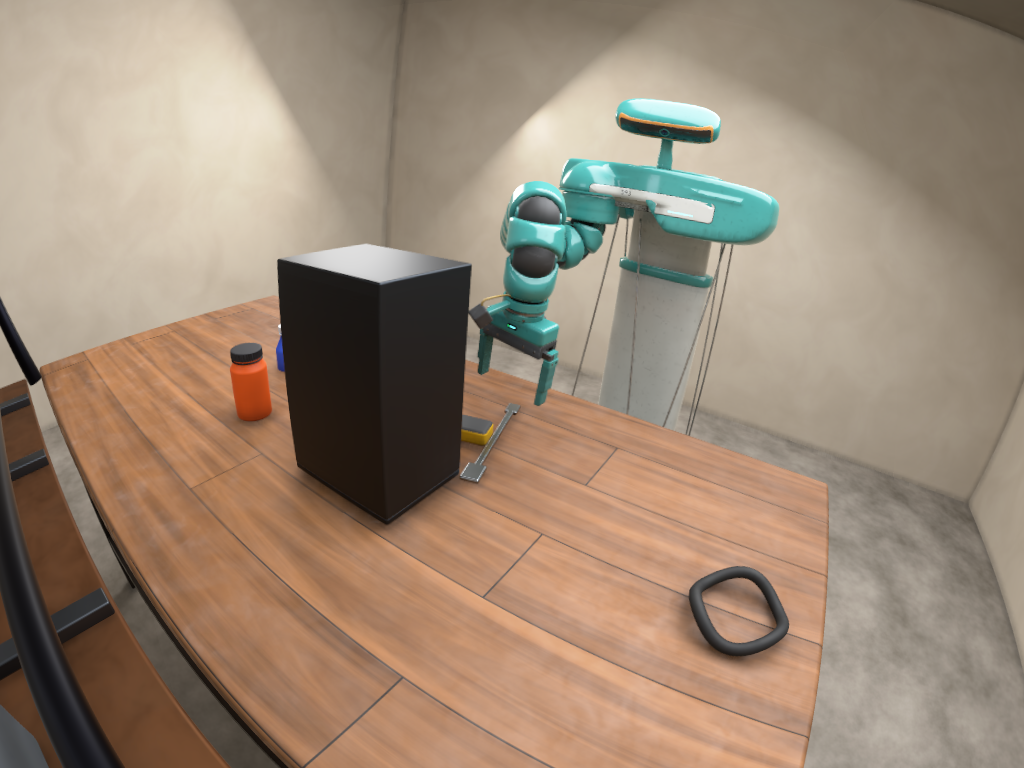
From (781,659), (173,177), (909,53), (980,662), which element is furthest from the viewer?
(173,177)

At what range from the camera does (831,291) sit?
88.03 inches

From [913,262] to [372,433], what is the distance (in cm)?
274.8

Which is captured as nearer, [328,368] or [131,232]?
[328,368]

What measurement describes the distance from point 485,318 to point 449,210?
2.98 m

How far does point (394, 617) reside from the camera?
48.4cm

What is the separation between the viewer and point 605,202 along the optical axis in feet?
3.79

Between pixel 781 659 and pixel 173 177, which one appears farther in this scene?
pixel 173 177

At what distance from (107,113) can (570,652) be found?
299.9 cm

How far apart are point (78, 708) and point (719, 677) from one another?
56.6 centimetres

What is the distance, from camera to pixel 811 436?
252.6cm

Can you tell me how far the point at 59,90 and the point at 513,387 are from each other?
270.2 centimetres

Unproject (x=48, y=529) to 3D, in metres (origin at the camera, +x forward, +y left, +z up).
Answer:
(0.430, 0.626, -0.196)

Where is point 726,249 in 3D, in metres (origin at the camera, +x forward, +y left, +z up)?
(2.493, -1.199, 0.752)

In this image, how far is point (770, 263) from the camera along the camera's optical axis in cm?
238.1

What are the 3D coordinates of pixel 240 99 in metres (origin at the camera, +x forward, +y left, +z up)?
(2.310, 1.648, 1.727)

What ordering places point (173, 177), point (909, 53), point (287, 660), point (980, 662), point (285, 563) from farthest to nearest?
point (173, 177) → point (909, 53) → point (980, 662) → point (285, 563) → point (287, 660)

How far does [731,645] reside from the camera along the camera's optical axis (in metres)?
0.45

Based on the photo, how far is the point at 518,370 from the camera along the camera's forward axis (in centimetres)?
317.2

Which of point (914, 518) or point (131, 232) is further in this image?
point (131, 232)

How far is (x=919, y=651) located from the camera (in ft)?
3.85

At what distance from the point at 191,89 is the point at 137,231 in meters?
0.87

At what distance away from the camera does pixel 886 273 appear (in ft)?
6.66
